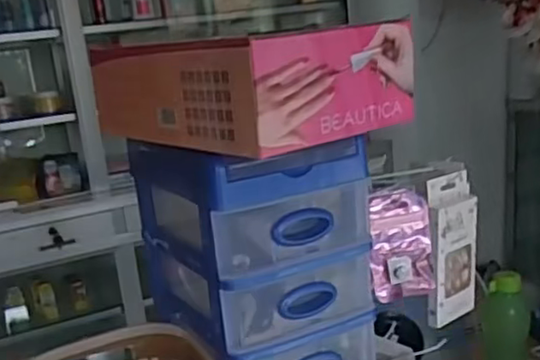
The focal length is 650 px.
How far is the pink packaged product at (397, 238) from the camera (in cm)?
59.8
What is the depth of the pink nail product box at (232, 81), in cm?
46.5
